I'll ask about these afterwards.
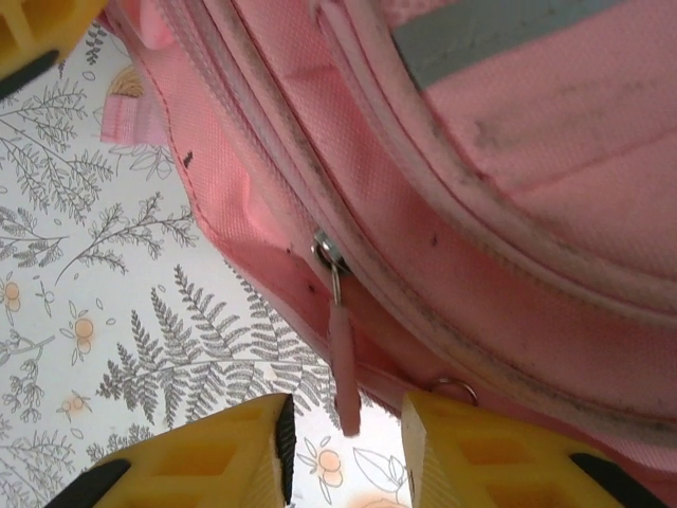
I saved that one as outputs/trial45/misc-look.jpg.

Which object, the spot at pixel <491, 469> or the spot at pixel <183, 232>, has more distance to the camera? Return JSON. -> {"result": "spot at pixel <183, 232>"}
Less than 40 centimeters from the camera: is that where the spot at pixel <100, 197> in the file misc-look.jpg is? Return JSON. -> {"result": true}
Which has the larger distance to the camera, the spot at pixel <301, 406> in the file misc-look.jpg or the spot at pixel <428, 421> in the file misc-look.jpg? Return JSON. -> {"result": "spot at pixel <301, 406> in the file misc-look.jpg"}
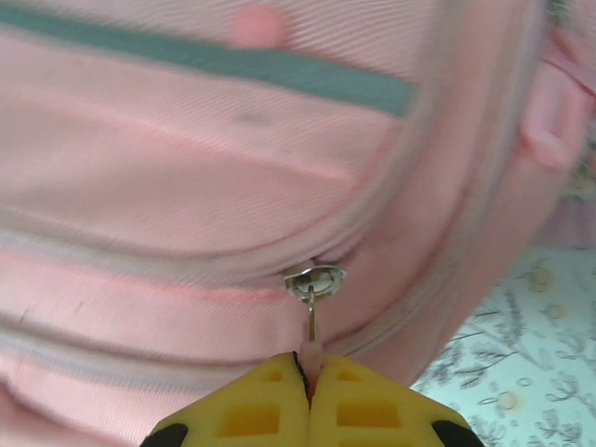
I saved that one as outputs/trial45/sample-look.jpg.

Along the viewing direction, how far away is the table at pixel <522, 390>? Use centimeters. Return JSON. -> {"result_cm": 20.2}
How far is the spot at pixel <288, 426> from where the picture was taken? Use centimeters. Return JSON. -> {"result_cm": 6.3}
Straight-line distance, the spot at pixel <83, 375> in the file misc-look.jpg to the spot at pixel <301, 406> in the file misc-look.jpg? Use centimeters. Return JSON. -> {"result_cm": 13.3}
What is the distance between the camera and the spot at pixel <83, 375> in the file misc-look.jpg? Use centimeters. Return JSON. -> {"result_cm": 23.2}
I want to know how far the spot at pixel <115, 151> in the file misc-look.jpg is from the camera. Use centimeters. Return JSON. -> {"result_cm": 22.4}
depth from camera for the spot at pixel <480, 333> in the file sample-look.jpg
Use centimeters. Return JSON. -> {"result_cm": 20.7}
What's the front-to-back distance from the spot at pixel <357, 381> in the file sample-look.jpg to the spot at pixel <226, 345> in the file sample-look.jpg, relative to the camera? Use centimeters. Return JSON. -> {"result_cm": 3.9}
